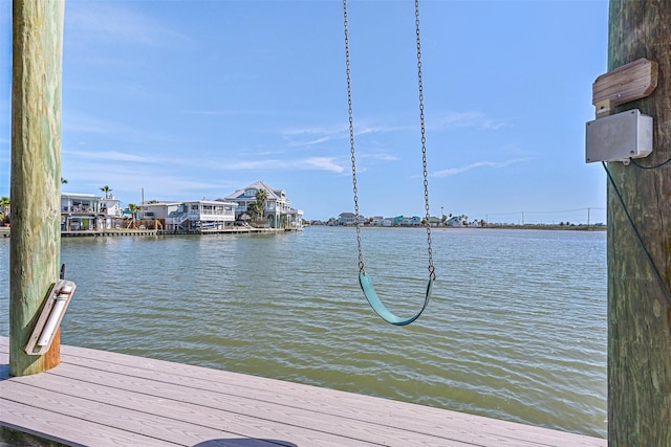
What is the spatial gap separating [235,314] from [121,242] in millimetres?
27964

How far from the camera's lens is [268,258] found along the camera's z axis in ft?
63.9

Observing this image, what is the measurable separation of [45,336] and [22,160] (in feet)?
3.73

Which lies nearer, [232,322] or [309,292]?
[232,322]

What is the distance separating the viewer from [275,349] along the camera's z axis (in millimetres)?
5246

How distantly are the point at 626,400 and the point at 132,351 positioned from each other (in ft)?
19.2

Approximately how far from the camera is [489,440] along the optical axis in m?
1.70

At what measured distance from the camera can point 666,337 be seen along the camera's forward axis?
98 centimetres

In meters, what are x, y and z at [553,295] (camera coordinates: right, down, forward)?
(5.89, 1.96, 9.56)

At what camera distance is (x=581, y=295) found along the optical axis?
9.65 meters

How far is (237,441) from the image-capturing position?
169 cm

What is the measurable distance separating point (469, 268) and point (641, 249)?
1502 cm

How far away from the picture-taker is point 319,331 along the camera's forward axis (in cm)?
607

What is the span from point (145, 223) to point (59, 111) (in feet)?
157

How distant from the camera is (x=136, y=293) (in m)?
9.45

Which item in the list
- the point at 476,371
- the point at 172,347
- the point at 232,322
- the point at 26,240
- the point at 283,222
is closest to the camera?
the point at 26,240

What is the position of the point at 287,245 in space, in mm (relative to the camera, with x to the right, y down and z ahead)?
(-4081, 1884, 30219)

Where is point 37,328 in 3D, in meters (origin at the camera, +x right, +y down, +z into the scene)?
(-1.92, 0.68, 2.28)

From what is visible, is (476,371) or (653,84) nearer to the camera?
(653,84)

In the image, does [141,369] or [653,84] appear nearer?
[653,84]

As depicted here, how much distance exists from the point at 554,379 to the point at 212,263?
49.4 feet

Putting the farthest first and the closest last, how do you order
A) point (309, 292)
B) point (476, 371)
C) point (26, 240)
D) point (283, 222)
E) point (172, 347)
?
point (283, 222)
point (309, 292)
point (172, 347)
point (476, 371)
point (26, 240)

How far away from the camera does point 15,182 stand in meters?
2.22
